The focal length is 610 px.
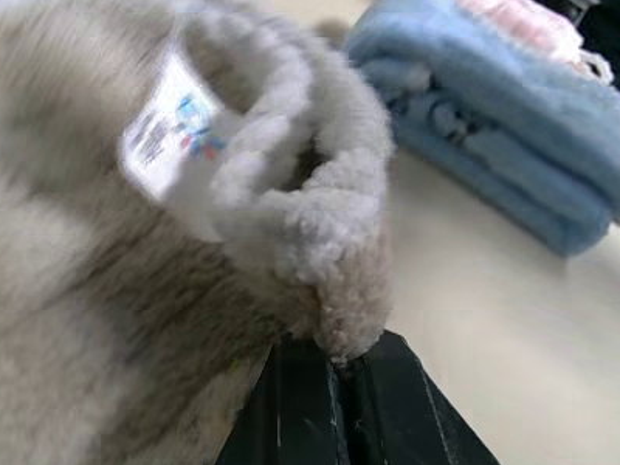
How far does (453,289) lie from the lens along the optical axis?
20.6 centimetres

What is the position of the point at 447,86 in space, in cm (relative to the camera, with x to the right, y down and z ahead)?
(5.7, -6.1, 26.7)

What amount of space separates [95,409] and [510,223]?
0.226 m

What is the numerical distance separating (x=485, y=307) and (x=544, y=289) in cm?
4.8

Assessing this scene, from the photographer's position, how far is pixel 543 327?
0.219 m

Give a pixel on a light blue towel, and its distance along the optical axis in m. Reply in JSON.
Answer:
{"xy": [507, 113], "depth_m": 0.268}

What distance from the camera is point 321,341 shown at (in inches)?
3.10

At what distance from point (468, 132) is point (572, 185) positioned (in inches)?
1.97

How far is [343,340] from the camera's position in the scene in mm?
79

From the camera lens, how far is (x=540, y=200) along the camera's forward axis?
0.891ft

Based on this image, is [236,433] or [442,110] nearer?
[236,433]

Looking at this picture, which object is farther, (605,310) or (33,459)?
(605,310)

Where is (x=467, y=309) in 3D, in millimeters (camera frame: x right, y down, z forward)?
(51, 25, 201)

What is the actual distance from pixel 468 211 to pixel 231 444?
212mm

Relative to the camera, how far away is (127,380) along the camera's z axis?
0.295 feet

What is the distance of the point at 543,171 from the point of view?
0.884 ft

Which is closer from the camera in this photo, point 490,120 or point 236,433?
point 236,433

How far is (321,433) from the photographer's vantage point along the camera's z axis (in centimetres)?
6.7
